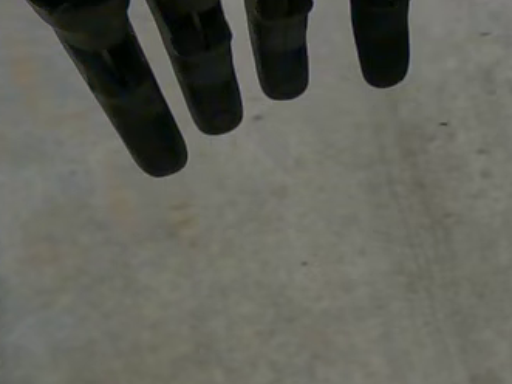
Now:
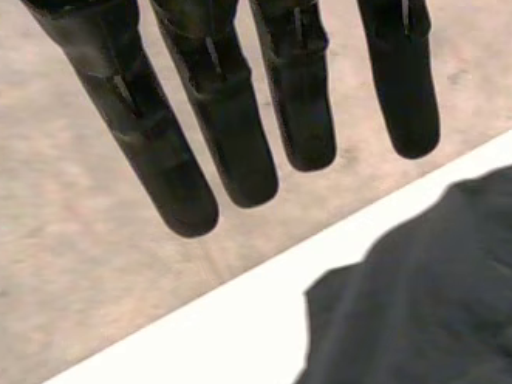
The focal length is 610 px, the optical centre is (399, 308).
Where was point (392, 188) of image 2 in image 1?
out of view
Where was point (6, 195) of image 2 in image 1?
[324, 380]
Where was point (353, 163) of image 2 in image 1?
out of view
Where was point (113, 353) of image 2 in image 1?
out of view
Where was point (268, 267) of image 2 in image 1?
out of view
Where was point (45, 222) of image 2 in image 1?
out of view
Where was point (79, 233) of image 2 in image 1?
out of view
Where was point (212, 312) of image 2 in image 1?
out of view
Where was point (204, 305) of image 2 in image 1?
out of view
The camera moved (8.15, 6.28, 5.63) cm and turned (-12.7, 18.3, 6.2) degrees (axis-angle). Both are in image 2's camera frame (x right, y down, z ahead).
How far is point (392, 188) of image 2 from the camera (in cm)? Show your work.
Same point in image 1: out of view, so can't triangulate
Estimated depth: about 83.4 cm
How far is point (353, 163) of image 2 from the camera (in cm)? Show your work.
Same point in image 1: out of view, so can't triangulate
Estimated depth: about 79.4 cm
